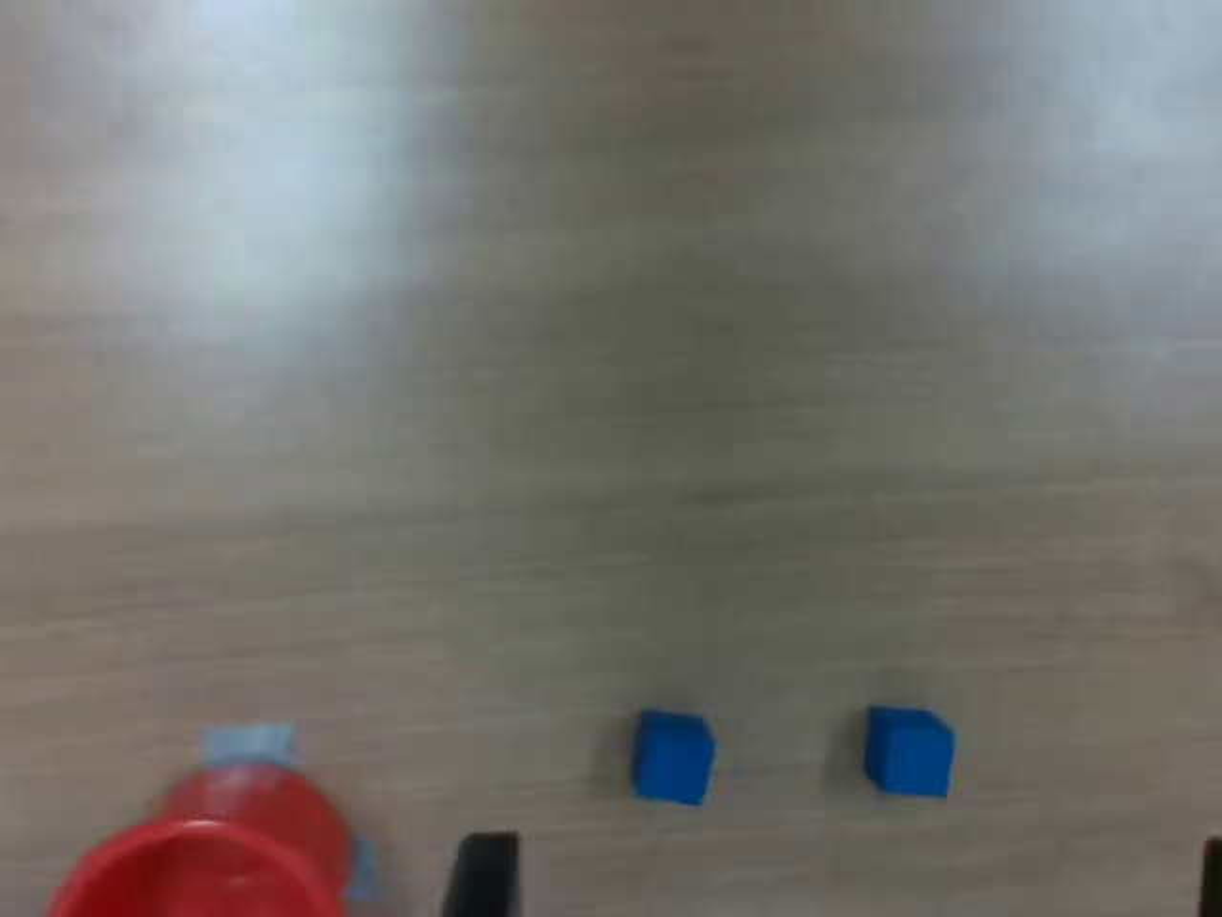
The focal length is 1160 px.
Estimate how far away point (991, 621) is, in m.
0.47
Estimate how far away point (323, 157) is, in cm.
42.8
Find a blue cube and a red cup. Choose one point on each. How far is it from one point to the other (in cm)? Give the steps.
Blue cube: pixel (676, 746), depth ≈ 43.2 cm
Red cup: pixel (243, 841), depth ≈ 37.2 cm
Offset in the image plane ≈ 14.1 cm
Depth offset = 43.2 − 37.2 = 6.0 cm
Straight-line distance = √(offset in the image plane² + depth offset²) = √(14.1² + 6.0²) = 15.3 cm
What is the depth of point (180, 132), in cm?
42.2
